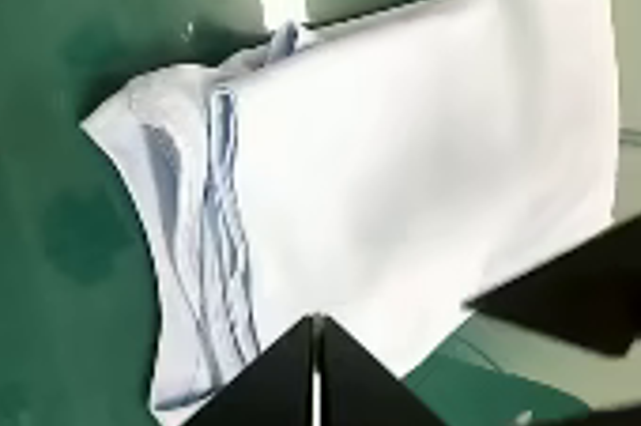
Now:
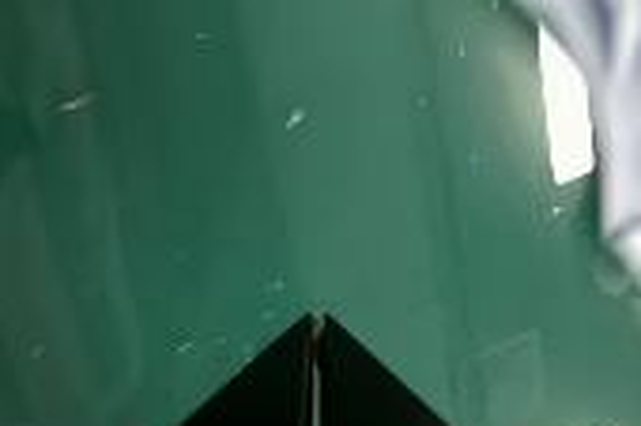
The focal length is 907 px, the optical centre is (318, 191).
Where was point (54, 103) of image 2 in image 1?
out of view
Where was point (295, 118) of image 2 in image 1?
out of view
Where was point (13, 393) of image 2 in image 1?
out of view
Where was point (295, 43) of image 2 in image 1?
out of view
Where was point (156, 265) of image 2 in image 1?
out of view
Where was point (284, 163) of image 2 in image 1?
out of view
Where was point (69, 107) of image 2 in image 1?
out of view
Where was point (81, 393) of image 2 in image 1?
out of view
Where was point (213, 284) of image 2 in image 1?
out of view
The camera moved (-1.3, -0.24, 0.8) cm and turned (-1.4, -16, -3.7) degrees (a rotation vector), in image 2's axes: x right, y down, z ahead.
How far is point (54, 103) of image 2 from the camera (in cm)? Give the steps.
Same point in image 1: out of view, so can't triangulate
Estimated depth ≈ 29.2 cm
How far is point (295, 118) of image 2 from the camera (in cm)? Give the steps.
Same point in image 1: out of view, so can't triangulate
Estimated depth ≈ 32.9 cm
